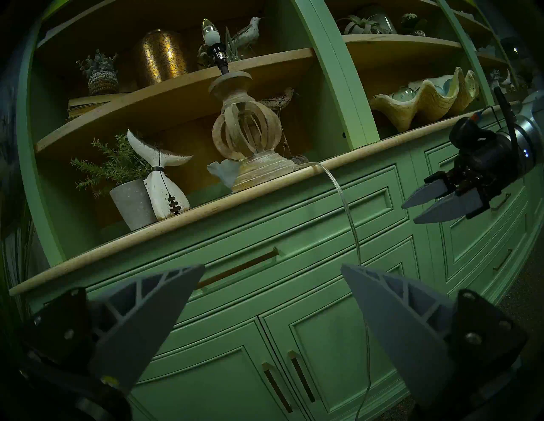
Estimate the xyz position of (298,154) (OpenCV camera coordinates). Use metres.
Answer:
(0.098, -0.203, 0.730)

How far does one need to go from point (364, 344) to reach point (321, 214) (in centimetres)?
35.5

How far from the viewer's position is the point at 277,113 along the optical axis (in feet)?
2.120

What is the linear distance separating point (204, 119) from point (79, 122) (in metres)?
0.407

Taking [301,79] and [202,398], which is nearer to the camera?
[202,398]

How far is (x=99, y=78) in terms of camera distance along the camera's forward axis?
481 mm

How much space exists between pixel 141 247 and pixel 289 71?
0.603 m

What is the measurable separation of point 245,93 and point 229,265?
339 mm

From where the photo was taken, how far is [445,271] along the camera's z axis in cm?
51.6

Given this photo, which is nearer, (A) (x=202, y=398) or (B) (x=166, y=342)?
(B) (x=166, y=342)

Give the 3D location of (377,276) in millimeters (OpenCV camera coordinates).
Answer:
(45, 28, 85)

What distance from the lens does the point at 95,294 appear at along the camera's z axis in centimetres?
32.0

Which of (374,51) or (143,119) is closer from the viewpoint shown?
(143,119)

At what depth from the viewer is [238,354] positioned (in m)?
0.393

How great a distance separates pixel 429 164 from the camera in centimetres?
46.7

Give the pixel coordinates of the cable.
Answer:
[350,218]

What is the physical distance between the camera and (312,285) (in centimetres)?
41.5

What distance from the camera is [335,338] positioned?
1.464 feet
